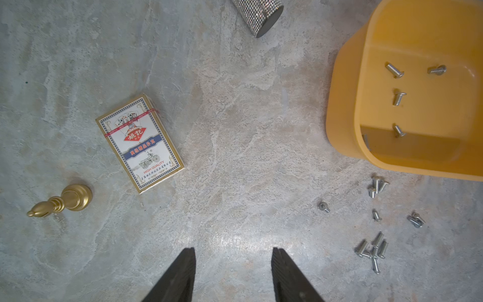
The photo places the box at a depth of 18.2 cm.
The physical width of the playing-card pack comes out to 5.7 cm.
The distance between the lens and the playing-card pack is 18.2 cm.
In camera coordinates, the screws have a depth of 24.5 cm.
